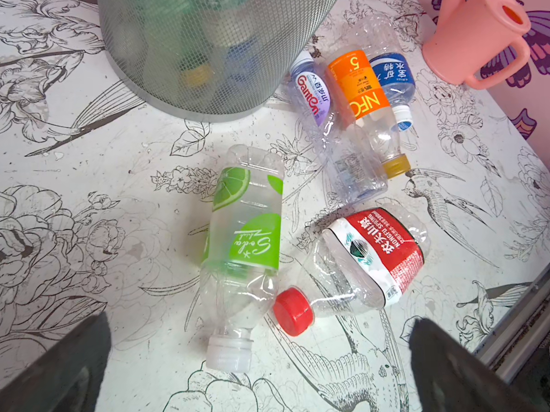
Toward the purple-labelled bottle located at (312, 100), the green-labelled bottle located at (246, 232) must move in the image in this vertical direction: up.
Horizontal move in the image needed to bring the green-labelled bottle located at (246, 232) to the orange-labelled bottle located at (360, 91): right.
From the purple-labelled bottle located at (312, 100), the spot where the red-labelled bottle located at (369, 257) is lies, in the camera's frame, 4.5 cm to the right, 15.2 cm down and 5.8 cm back.
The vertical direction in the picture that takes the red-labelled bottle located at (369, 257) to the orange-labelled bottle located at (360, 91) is up.
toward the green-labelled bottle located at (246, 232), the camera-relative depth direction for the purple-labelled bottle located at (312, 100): closer
